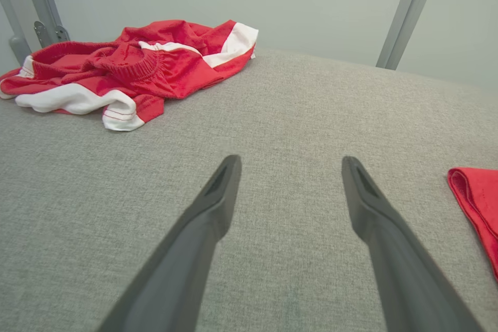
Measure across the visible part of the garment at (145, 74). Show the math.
Real span ≈ 26.5 cm
Edge pixels: (16, 103), (253, 51)
Span in the image = √((253 - 16)² + (103 - 51)²) = 243 px
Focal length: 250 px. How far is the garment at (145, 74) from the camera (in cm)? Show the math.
Depth = focal length · real span / span in the image = 250 · 26.5 / 243 = 27.3 cm
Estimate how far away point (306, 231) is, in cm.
18.7
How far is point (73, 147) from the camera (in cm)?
21.2
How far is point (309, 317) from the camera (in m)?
0.153
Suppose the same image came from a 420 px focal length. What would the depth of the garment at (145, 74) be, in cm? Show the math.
Depth = focal length · real span / span in the image = 420 · 26.5 / 243 = 45.8 cm
